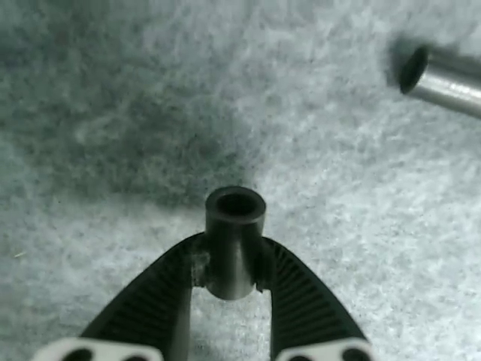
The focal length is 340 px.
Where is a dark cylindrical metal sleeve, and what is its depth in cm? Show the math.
Position in the image: (445, 79)
Edge pixels: (437, 103), (454, 55)
Size in pixels = √((454 - 437)² + (103 - 55)²) = 51 px
Physical size ≈ 1.7 cm
Depth = focal length × physical size / size in pixels = 340 × 1.7 / 51 = 11.3 cm
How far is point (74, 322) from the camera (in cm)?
16.2
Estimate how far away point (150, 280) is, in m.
0.095
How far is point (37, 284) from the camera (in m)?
0.157
